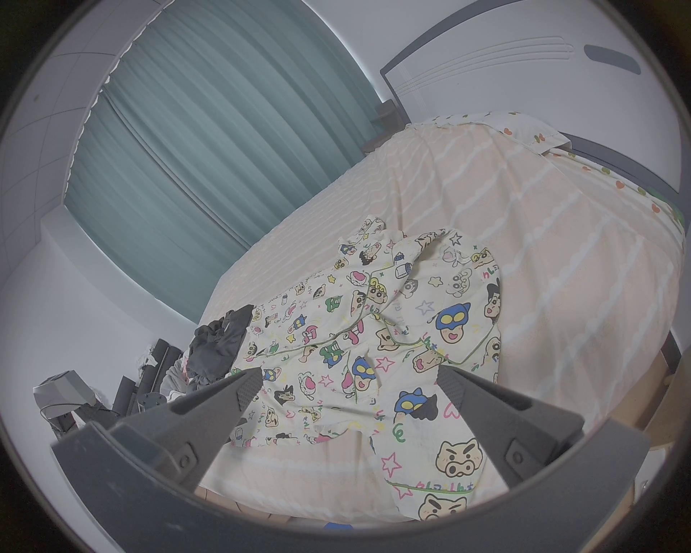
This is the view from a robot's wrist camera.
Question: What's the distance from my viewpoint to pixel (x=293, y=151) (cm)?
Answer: 130.8

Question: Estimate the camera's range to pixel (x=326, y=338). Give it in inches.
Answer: 13.7

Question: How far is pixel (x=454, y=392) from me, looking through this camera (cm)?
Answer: 7.2

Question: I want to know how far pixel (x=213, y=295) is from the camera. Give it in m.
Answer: 1.293

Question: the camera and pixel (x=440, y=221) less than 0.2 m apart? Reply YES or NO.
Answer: NO

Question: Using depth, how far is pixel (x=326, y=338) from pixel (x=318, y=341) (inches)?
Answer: 0.8

